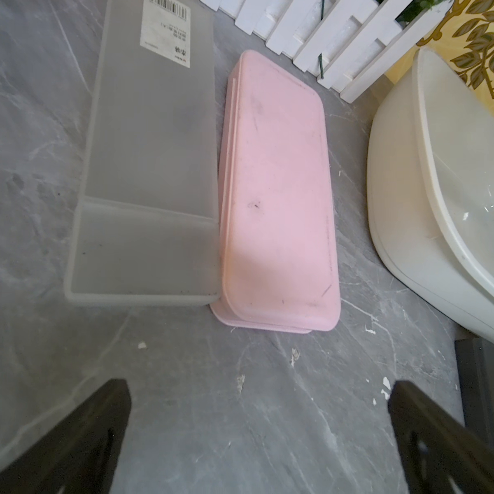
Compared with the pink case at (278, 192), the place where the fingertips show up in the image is lower.
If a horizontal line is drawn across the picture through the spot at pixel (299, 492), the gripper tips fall above it.
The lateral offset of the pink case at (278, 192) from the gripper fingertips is 1.6 centimetres to the right.
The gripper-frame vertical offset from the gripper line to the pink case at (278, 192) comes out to 3.0 centimetres up.
